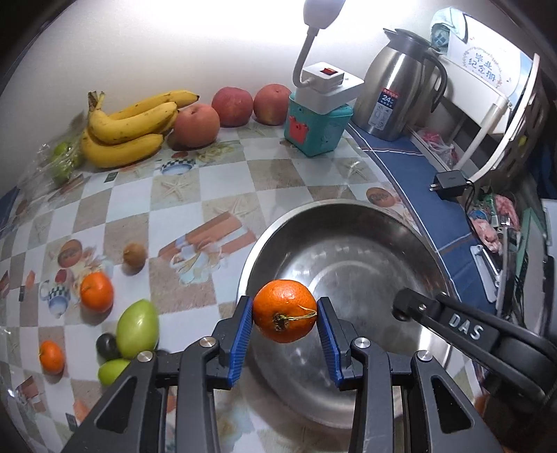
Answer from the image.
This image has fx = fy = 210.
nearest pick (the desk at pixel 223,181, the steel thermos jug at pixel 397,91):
desk
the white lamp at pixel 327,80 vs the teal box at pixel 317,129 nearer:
white lamp
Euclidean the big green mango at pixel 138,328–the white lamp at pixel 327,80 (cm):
30.4
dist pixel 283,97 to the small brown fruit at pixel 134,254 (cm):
32.6
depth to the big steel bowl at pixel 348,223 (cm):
23.4
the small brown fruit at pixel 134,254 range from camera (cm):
17.1
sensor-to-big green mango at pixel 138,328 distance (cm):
13.1
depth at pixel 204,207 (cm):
23.2
